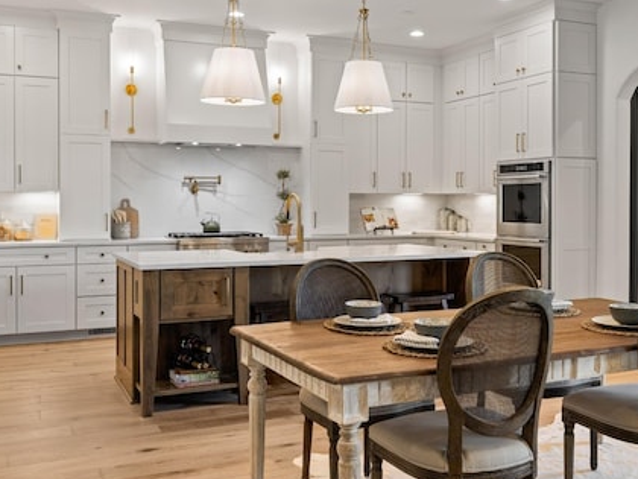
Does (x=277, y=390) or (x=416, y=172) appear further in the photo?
(x=416, y=172)

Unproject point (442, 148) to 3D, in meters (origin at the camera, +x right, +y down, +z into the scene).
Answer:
(1.38, -1.02, 8.15)

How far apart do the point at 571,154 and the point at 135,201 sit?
4052 millimetres

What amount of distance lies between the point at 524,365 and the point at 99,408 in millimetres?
2935

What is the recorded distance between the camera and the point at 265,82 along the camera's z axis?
7.39m

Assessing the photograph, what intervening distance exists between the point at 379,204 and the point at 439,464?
6160 mm

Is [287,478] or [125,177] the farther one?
[125,177]

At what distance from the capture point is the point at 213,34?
7006 mm

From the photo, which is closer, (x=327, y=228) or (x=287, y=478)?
(x=287, y=478)

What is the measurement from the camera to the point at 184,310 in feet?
13.9

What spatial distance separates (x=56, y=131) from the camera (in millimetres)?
6483

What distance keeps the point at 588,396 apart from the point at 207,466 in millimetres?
1703

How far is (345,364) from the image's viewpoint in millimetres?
2229

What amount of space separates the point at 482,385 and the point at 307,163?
5.54m

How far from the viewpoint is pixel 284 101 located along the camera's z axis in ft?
24.8

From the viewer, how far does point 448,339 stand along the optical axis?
2.06 m

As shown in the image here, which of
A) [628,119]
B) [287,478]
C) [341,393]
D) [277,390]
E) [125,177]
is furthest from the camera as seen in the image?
[125,177]

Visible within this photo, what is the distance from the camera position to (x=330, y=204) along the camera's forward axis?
758 cm

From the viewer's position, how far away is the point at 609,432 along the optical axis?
8.60ft

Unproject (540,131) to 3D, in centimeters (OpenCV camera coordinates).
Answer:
(188, -92, 618)

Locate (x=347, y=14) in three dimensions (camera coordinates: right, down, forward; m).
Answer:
(0.25, -1.99, 6.44)

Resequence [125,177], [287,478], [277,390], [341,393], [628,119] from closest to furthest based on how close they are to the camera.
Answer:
[341,393] < [287,478] < [277,390] < [628,119] < [125,177]

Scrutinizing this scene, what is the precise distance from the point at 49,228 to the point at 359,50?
3.48 m
